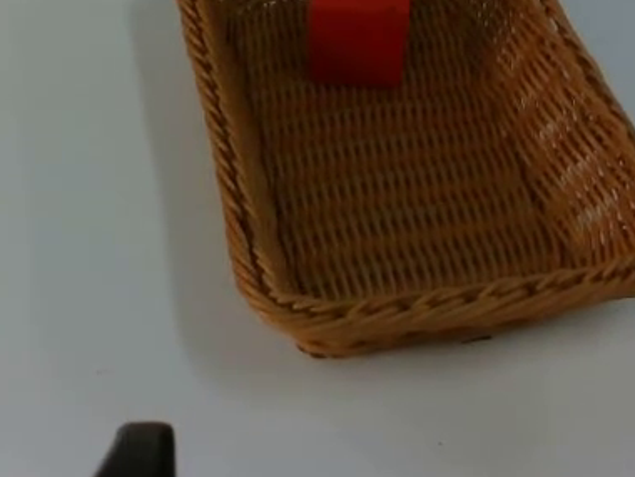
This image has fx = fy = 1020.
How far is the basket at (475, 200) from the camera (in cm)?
48.7
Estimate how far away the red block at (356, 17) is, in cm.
51.0
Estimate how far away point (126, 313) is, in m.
0.485
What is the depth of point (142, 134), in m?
0.562
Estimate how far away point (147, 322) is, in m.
0.481
